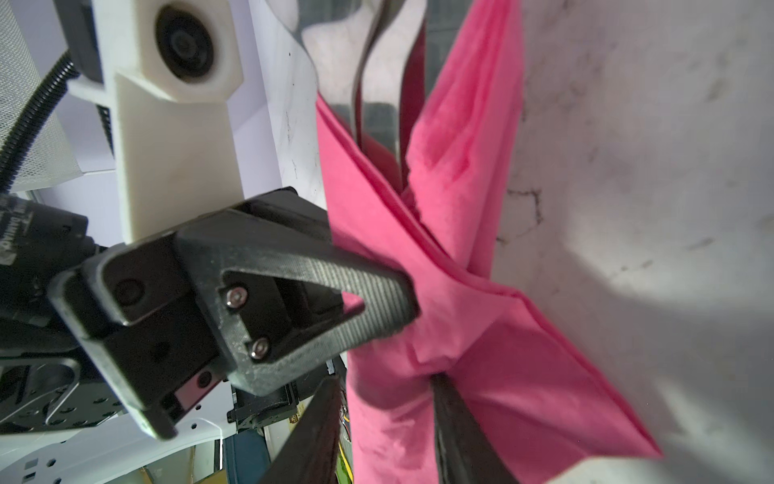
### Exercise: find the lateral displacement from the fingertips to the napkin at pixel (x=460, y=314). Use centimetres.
Best guess: 2.2 cm to the right.

